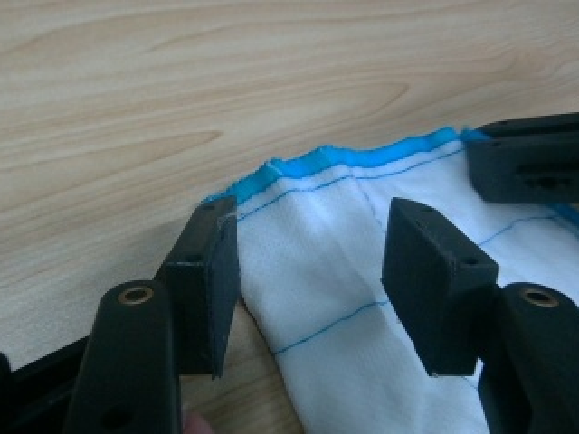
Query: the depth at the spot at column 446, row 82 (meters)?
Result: 0.198m
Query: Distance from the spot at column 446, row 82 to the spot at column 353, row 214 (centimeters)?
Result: 12.4cm
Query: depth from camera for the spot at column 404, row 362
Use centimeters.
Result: 9.3cm
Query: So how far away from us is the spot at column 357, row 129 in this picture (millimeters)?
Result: 162mm
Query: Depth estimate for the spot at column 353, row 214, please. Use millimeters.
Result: 113mm
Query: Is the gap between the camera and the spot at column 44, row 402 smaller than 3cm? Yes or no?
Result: No
